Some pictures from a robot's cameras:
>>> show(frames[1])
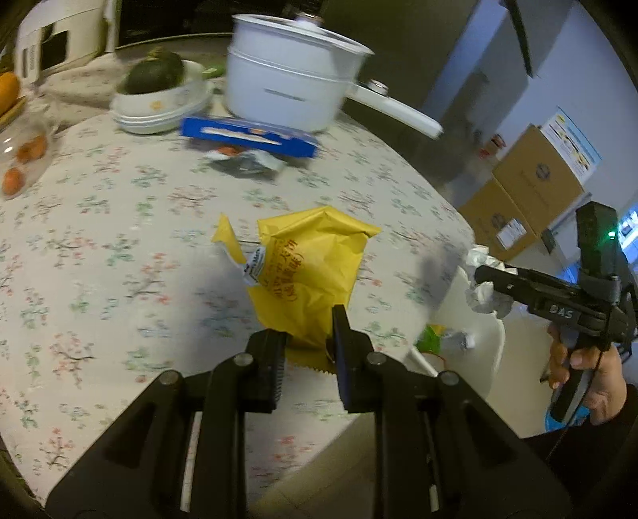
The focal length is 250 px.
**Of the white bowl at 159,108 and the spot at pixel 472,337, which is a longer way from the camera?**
spot at pixel 472,337

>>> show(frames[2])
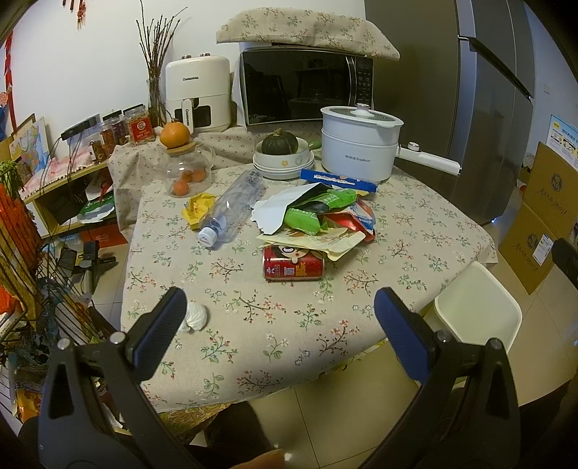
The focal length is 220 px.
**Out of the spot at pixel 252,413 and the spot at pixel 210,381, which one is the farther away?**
spot at pixel 252,413

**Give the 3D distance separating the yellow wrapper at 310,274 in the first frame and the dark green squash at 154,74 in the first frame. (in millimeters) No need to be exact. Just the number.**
352

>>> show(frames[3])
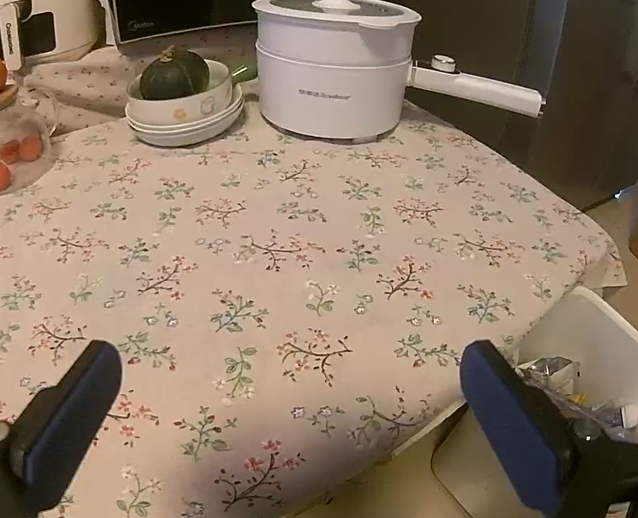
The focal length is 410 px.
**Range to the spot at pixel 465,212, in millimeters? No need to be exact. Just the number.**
440

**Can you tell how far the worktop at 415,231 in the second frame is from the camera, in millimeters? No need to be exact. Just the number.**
403

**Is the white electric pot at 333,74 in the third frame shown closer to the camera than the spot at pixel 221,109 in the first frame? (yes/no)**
No.

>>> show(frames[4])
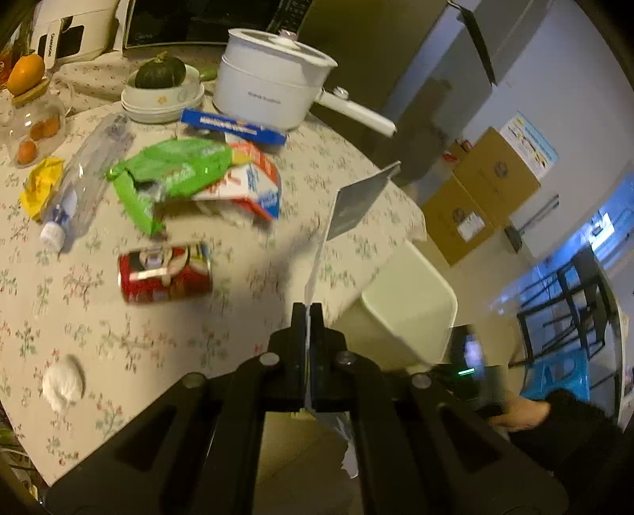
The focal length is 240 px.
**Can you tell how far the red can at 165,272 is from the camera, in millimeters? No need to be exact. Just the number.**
179

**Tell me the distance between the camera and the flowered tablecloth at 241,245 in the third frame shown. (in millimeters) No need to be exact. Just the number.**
386

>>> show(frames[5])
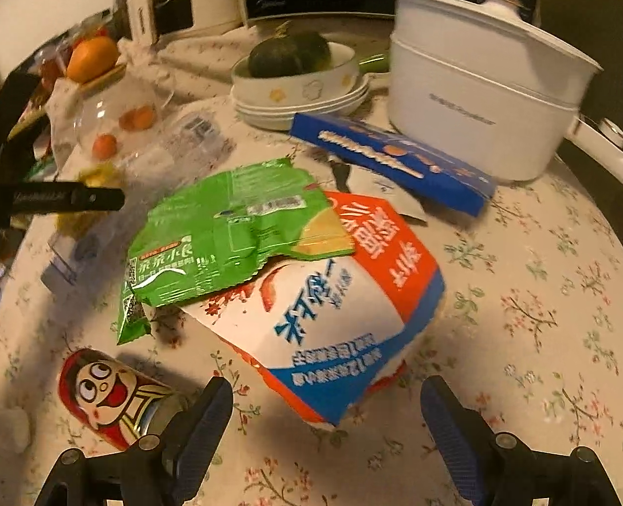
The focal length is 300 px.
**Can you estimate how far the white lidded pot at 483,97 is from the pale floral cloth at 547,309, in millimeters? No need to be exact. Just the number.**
188

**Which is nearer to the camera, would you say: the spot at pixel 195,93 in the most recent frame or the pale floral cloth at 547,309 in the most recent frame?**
pale floral cloth at 547,309 in the most recent frame

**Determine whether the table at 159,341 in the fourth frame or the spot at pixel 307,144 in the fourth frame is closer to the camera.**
table at 159,341 in the fourth frame

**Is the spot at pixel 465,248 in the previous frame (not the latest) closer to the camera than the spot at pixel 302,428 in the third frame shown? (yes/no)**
No.

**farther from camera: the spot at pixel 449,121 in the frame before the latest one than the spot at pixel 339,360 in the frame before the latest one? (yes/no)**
Yes.

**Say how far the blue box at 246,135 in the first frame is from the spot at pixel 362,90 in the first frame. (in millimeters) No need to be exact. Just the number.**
243

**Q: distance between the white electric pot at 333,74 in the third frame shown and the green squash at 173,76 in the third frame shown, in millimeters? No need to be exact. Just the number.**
209

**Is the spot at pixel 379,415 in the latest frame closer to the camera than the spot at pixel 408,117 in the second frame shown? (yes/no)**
Yes.

